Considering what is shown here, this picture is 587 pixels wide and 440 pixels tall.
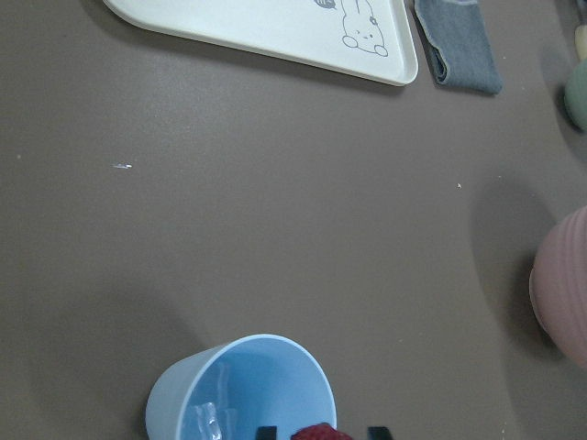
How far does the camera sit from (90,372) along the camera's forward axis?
22.1cm

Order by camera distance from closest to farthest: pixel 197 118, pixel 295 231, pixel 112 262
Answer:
pixel 112 262 → pixel 197 118 → pixel 295 231

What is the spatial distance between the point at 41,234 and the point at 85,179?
3.9 centimetres

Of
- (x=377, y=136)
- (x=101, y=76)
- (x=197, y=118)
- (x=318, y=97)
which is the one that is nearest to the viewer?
(x=101, y=76)

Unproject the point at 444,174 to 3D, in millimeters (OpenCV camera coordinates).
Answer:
(154, -49, 436)

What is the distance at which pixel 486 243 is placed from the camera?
0.447m

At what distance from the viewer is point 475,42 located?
1.730 ft

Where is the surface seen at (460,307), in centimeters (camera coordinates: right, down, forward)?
(15.6, 8.0, 39.9)

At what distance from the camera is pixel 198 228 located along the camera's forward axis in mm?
274

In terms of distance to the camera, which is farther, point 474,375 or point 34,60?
point 474,375

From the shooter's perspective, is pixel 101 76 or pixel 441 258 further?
pixel 441 258

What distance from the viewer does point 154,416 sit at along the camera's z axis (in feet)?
0.686

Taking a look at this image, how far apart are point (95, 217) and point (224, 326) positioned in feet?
0.328

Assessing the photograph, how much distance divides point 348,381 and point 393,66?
0.304m

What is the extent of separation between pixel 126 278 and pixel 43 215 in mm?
54

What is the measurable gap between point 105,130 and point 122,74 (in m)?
0.042

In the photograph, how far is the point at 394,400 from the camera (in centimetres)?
32.8

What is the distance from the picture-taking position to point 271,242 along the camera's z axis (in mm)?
302

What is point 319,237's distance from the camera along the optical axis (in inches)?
12.87

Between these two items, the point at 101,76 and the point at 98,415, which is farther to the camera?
the point at 101,76

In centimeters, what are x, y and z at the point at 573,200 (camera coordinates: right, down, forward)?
(38.8, -3.1, 59.0)

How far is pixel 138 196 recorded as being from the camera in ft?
0.845

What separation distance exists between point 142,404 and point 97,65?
203 millimetres
